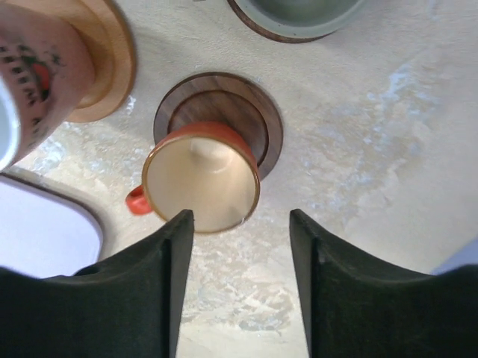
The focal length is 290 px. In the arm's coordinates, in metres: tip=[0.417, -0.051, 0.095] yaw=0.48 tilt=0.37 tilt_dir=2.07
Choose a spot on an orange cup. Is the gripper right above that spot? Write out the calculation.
Orange cup: at (202, 169)
Where the gripper would land: (242, 194)
Offset right in the image ≈ -0.028 m
Offset up in the image ≈ -0.007 m, ignoring height (the point only appears above the landing spot because of the viewpoint)
Image right, in the arm's axes = (cos(yaw), sin(yaw)) = (cos(0.48), sin(0.48)) = (0.887, 0.462)
Image up, in the arm's axes = (-sin(yaw), cos(yaw)) = (-0.462, 0.887)
Move = offset right × image right + offset up × image up = -0.028 × (0.887, 0.462) + (-0.007) × (-0.462, 0.887) = (-0.022, -0.019) m
New position = tip + move = (0.417, -0.051) + (-0.022, -0.019) = (0.395, -0.070) m
Length of the move = √((-0.022)² + (-0.019)²) = 0.029 m
Lined up (within 0.02 m)? 0.029 ≥ 0.02, so no
